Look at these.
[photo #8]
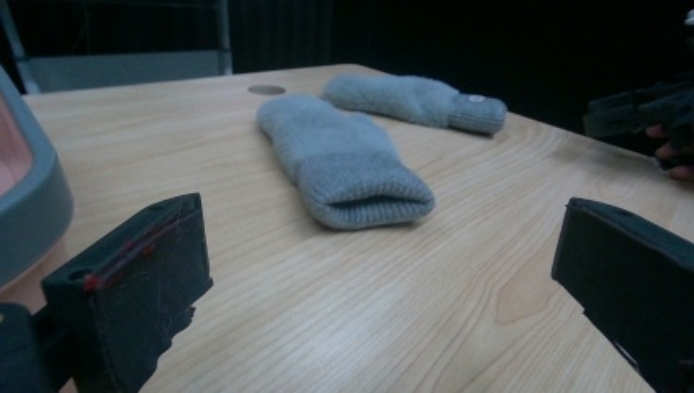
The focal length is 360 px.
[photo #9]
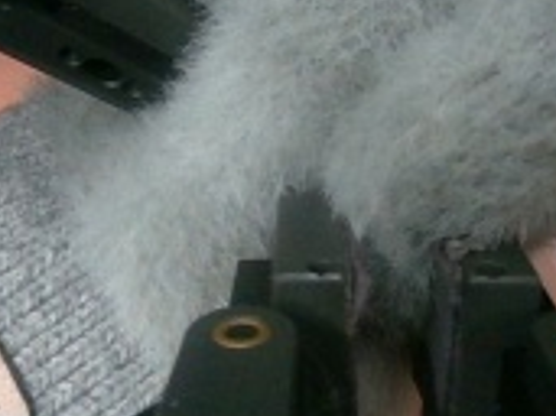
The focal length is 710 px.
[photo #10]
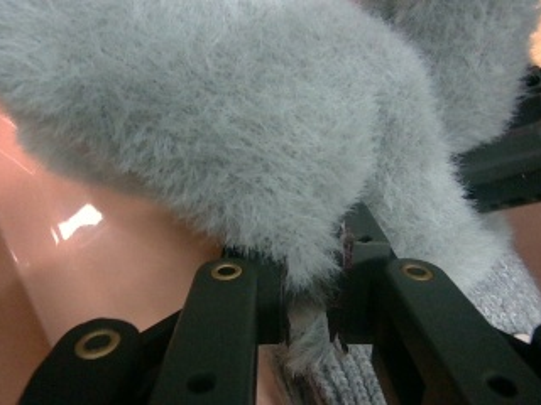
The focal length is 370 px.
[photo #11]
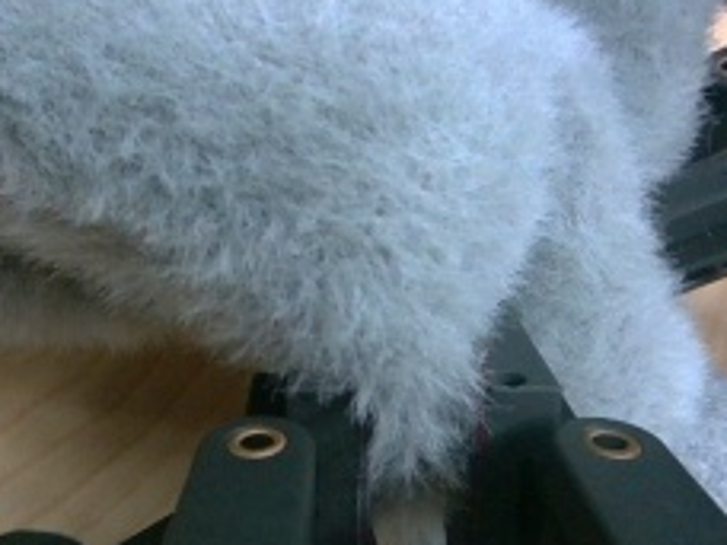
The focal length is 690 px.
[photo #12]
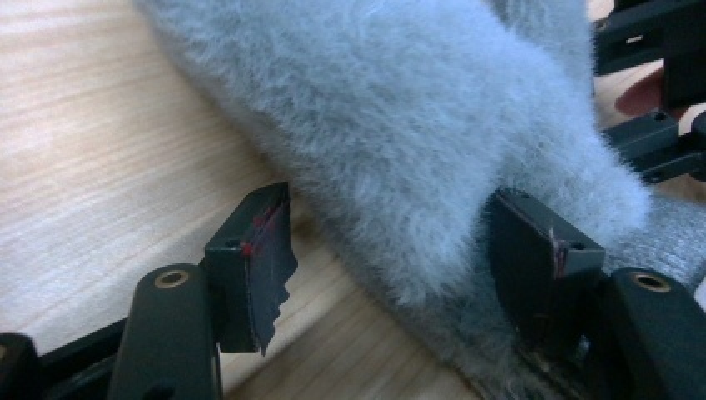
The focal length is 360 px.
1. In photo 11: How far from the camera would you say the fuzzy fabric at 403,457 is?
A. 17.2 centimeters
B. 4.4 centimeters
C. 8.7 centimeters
C.
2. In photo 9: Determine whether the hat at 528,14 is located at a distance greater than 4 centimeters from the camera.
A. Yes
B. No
A.
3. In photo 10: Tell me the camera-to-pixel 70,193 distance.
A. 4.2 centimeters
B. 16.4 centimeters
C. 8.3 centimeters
B.
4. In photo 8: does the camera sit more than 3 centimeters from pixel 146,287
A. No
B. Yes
B.
